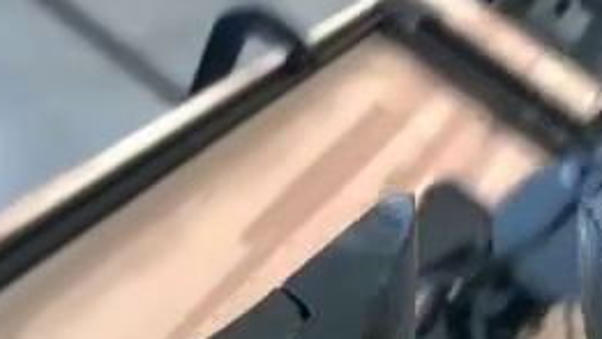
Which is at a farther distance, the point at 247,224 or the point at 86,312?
the point at 247,224

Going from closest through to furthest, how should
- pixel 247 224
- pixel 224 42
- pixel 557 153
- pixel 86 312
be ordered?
pixel 86 312
pixel 247 224
pixel 224 42
pixel 557 153

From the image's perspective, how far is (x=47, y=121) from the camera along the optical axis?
172.3 centimetres

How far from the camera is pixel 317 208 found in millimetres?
595

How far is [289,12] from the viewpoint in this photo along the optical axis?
2.284m

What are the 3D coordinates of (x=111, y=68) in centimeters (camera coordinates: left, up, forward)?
(44.3, 24.9, 189.3)

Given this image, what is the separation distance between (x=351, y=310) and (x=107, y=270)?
452 millimetres

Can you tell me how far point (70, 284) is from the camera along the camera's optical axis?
1.615 ft

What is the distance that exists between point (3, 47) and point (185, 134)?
139.0cm

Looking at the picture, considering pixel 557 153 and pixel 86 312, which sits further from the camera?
pixel 557 153

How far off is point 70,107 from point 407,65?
3.834 feet

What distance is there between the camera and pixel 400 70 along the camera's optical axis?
0.758 m

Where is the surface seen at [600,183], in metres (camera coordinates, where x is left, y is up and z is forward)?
(-0.145, -0.007, 0.346)

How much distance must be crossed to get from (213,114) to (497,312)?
0.286 m

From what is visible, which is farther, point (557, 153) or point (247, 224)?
point (557, 153)

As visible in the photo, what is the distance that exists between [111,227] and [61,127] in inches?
49.50

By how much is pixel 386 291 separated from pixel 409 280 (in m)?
0.014

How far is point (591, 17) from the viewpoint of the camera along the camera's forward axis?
2103 mm

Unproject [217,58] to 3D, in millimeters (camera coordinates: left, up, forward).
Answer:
(73, 103, 709)

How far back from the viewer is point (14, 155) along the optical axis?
5.362ft

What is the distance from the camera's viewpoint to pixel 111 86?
72.88 inches

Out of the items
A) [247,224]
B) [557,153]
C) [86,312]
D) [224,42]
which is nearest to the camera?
[86,312]

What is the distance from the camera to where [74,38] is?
1.921 meters
